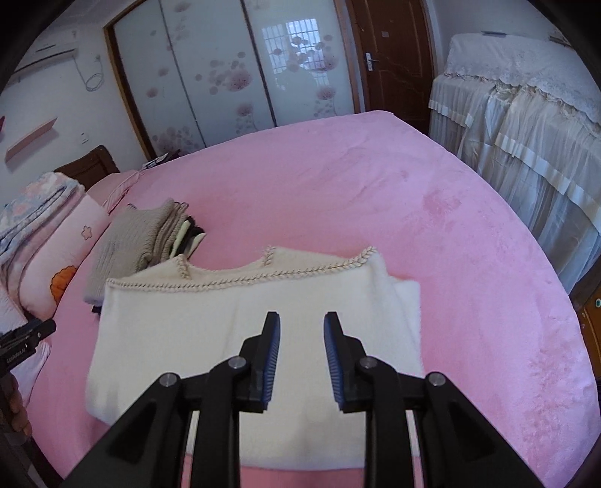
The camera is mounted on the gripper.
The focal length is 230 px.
The depth at pixel (x=166, y=361) is 0.277 m.
The nearer to the camera, of pixel (x=188, y=363) and pixel (x=219, y=74), is pixel (x=188, y=363).
Pixel (x=313, y=155) sits 0.752 m from the camera.
Measured point to point, pixel (x=250, y=403) and pixel (x=313, y=155) are 0.801 m apart.
The distance from the camera to pixel (x=250, y=403) is 0.065 m.
The estimated depth of pixel (x=318, y=157) from the camera is 0.731 m.
